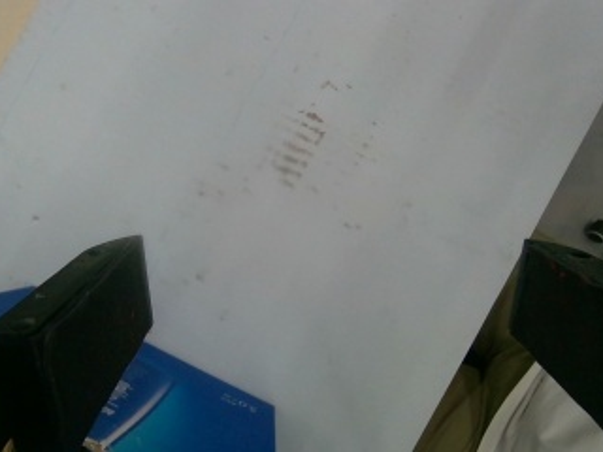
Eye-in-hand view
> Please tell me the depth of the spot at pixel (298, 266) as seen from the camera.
around 38.2 cm
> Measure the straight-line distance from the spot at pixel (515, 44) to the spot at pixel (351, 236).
around 25.3 cm
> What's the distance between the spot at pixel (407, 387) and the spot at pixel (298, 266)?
around 15.7 cm
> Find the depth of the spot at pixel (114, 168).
around 36.3 cm
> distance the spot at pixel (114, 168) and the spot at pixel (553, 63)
around 44.0 cm
